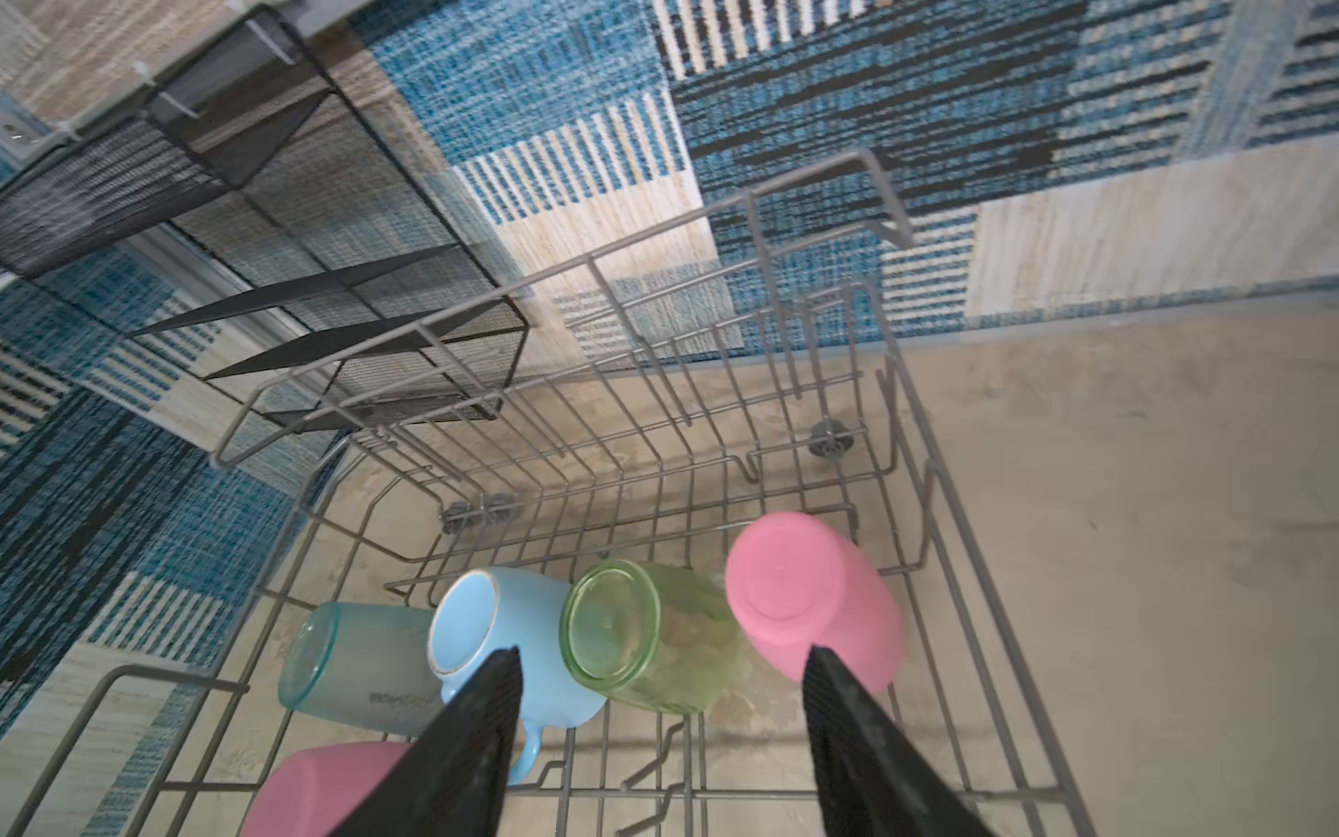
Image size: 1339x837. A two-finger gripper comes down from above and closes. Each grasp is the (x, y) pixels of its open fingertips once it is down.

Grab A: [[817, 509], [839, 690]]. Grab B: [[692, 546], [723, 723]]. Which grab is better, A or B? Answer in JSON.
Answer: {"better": "A", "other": "misses"}

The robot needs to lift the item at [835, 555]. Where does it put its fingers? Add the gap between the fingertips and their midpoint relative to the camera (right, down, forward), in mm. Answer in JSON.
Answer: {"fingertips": [[716, 583], [899, 597]], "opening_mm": 89, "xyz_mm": [70, 84, 238]}

